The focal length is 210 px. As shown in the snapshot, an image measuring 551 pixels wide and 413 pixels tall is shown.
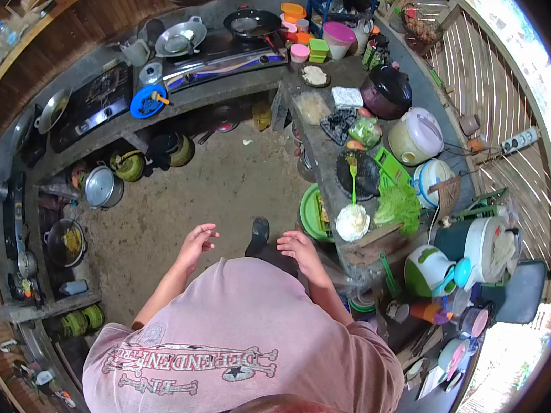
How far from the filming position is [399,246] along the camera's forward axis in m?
0.81

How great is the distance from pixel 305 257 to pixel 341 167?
0.54m

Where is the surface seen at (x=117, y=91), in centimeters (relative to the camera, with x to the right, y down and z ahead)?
(-91.3, -68.0, 84.5)

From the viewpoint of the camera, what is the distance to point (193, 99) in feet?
3.31

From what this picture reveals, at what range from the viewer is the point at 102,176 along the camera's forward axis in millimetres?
1386

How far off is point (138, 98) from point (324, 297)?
4.477 ft

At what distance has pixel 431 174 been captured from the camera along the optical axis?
0.86m

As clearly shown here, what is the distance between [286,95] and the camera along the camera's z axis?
1.09 metres

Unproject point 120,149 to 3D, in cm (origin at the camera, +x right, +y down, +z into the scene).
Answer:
(-123.2, -45.8, 131.9)

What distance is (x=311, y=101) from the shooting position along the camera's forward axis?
103.7cm

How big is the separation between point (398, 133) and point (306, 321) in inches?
41.89

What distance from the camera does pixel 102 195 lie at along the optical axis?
137.3cm

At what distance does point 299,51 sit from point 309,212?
1026 millimetres

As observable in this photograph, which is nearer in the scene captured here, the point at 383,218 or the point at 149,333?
the point at 149,333

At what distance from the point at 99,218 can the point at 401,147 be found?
2.46m

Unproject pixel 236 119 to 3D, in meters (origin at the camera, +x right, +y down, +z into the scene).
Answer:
(-0.339, -0.775, 1.743)

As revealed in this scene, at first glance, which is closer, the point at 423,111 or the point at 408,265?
the point at 408,265

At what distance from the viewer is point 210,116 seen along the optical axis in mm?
1674

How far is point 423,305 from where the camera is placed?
0.64m

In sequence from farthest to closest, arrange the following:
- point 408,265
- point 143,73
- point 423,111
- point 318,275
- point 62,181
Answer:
point 62,181, point 143,73, point 423,111, point 408,265, point 318,275

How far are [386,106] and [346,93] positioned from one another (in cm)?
24.2

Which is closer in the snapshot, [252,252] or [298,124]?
[298,124]

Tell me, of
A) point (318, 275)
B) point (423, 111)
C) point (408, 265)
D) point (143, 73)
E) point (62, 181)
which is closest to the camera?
point (318, 275)
